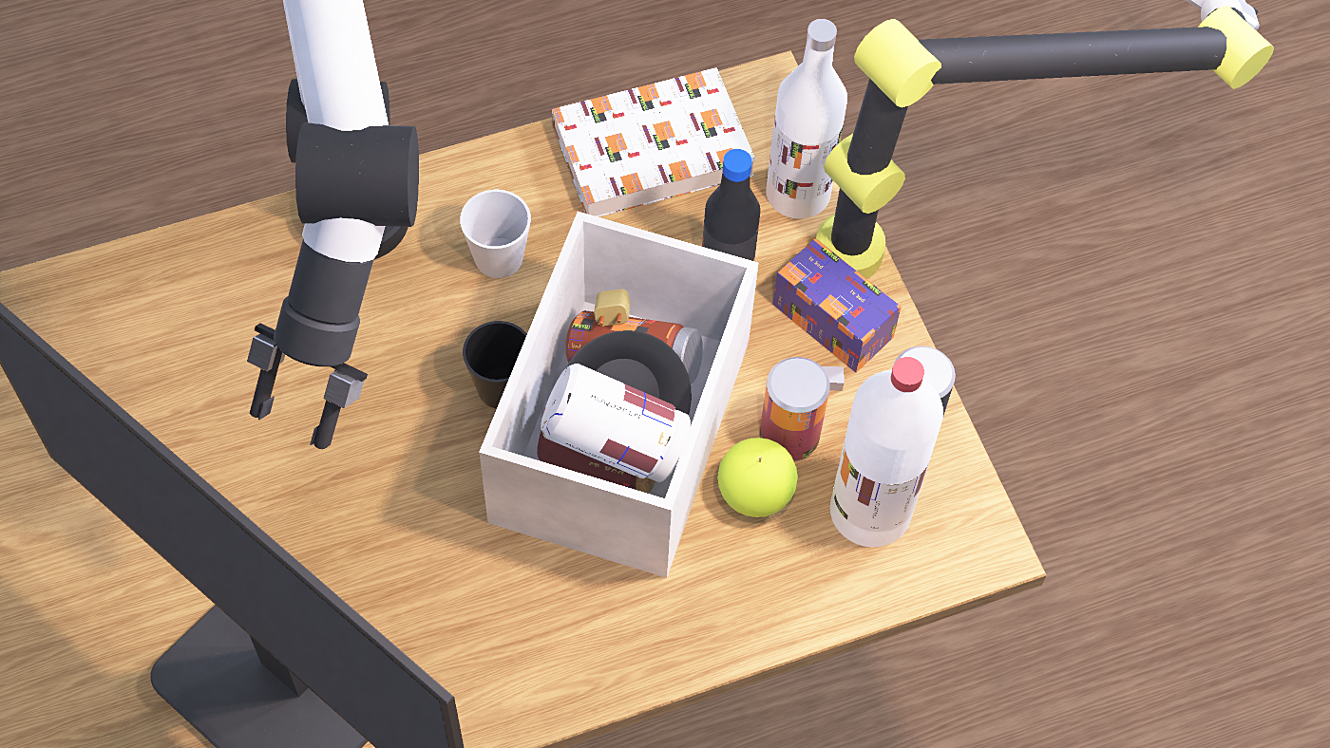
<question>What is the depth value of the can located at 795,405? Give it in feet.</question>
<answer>~6.9 ft.</answer>
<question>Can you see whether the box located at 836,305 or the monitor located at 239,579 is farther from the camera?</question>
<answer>The box.</answer>
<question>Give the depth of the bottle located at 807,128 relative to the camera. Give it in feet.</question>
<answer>~7.2 ft.</answer>
